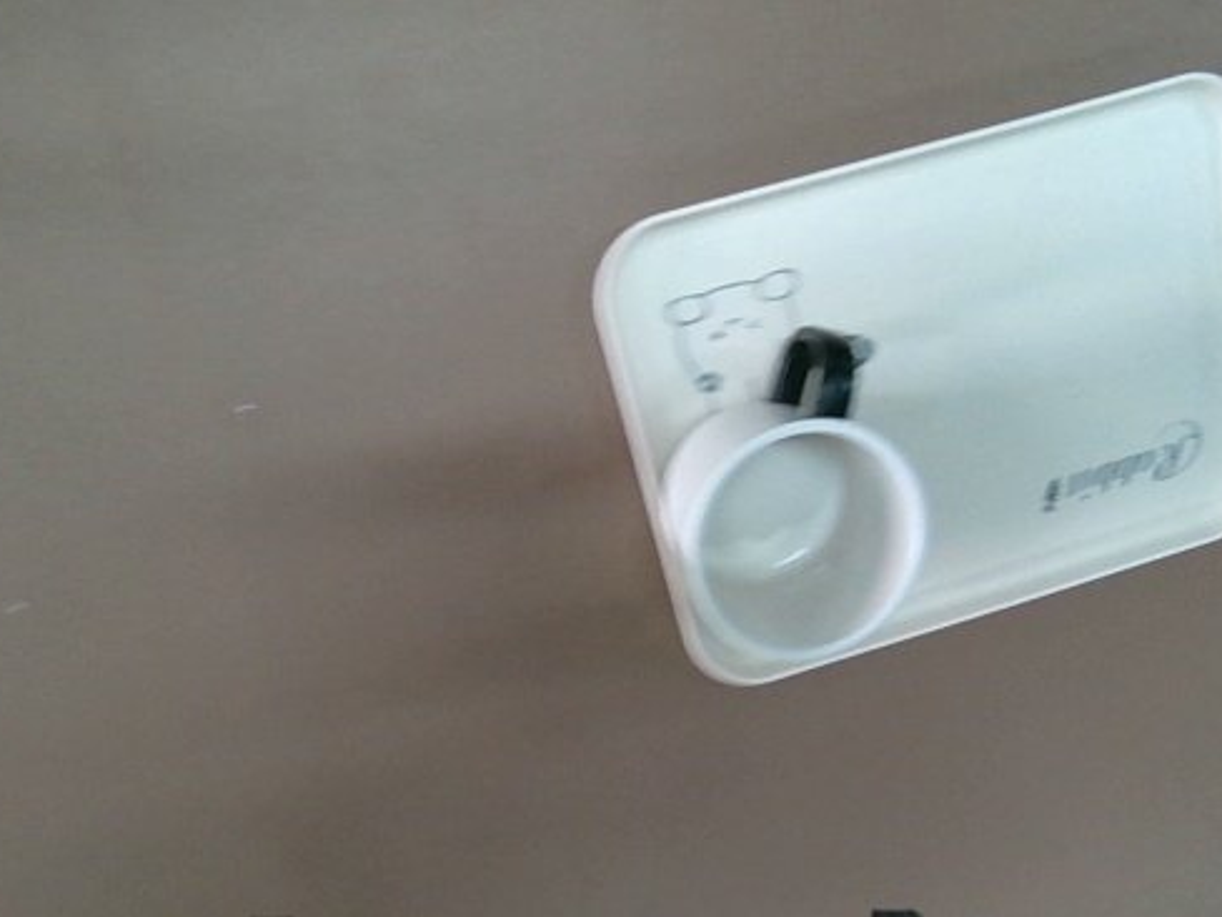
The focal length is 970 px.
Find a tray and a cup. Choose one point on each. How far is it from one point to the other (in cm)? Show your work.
Tray: pixel (1095, 284), depth ≈ 44.8 cm
Cup: pixel (795, 534), depth ≈ 46.0 cm
Difference in the image plane ≈ 18.1 cm
Depth difference = 46.0 - 44.8 = 1.2 cm
Total distance = √(difference in the image plane² + depth difference²) = √(18.1² + 1.2²) = 18.1 cm
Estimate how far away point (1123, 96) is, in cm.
42.2
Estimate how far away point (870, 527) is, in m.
0.420
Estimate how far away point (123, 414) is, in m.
0.396
